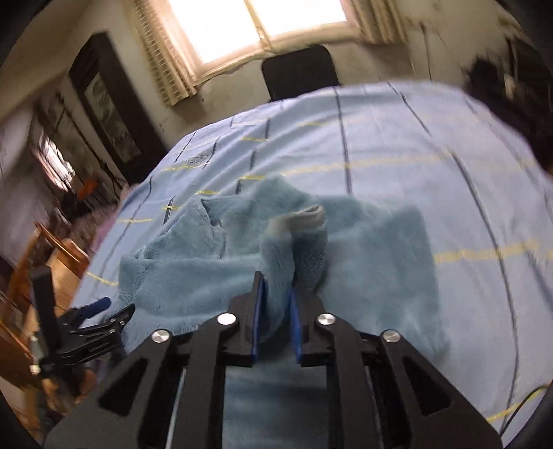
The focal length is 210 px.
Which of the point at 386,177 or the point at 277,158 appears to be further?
the point at 277,158

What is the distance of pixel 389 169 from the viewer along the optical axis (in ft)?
0.81

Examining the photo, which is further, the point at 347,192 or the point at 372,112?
the point at 372,112

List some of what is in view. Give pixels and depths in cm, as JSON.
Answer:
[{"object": "fleece garment", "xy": [363, 262], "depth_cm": 16.7}]

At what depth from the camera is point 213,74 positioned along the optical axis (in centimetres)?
110.4

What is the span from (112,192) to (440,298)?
2729mm

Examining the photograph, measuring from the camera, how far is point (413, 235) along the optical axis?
0.16m

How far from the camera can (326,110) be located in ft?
1.37

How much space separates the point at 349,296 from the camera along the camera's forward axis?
0.500ft

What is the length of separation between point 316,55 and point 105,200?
2.78 m

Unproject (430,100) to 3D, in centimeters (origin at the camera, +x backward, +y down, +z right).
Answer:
(-33.0, -29.7, 36.7)

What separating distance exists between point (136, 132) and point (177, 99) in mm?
511

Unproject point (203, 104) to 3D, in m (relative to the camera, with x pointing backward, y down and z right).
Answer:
(-1.275, -0.867, -0.507)

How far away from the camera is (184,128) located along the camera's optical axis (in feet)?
4.68

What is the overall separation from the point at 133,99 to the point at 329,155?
1712mm

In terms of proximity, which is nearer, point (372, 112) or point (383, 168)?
point (383, 168)

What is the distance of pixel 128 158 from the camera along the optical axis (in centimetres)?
148.0

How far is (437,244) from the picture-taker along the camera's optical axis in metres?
0.16
